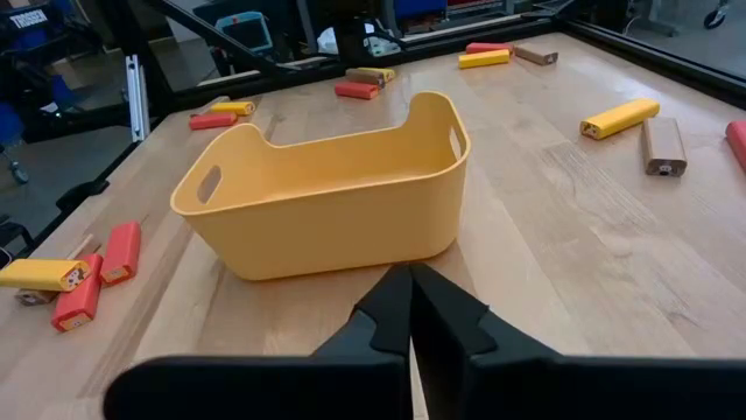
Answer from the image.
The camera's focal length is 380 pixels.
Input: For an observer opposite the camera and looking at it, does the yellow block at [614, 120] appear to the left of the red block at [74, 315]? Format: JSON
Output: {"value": "yes"}
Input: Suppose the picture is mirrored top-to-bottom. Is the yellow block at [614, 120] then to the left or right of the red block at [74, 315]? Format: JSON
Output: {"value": "right"}
